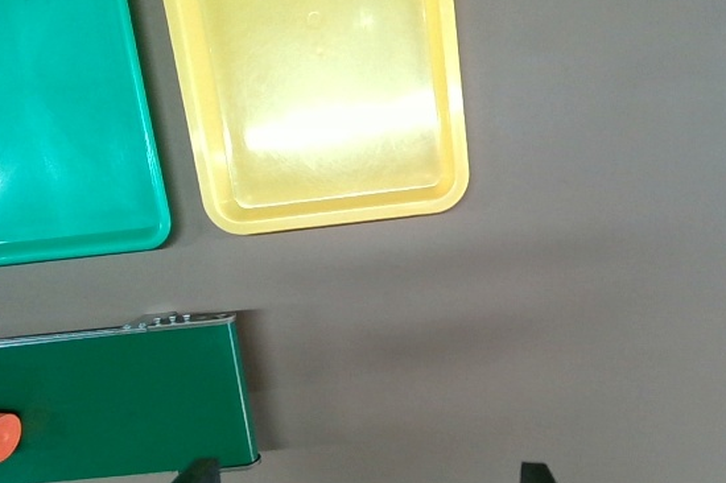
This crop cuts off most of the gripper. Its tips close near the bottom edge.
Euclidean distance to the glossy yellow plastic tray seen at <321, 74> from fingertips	44.3 centimetres
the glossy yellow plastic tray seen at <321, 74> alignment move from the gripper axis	left by 7.2 centimetres, up by 23.1 centimetres
